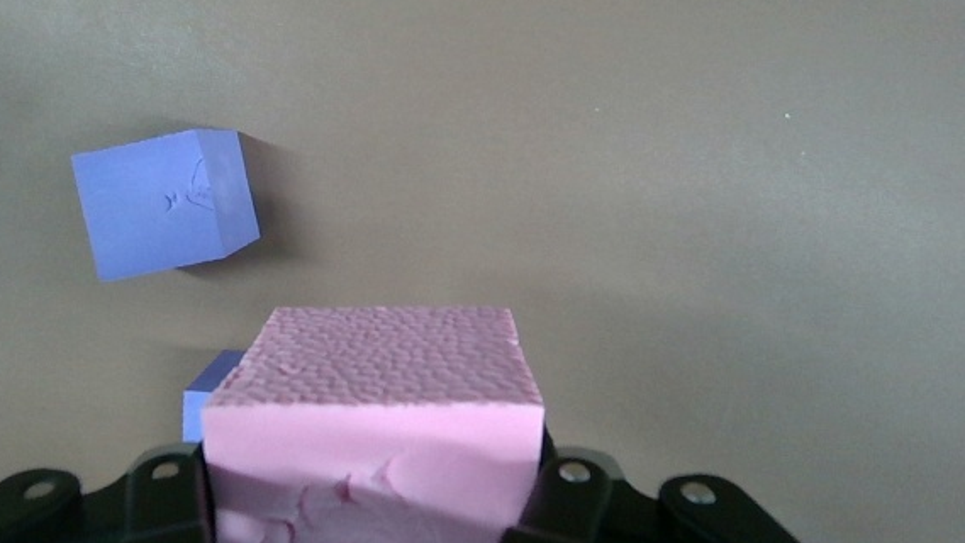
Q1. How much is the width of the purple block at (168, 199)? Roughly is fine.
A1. 8 centimeters

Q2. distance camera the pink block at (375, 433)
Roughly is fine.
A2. 11 centimeters

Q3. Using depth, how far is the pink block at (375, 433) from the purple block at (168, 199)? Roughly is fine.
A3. 22 centimeters

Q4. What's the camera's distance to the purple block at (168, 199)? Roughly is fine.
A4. 30 centimeters

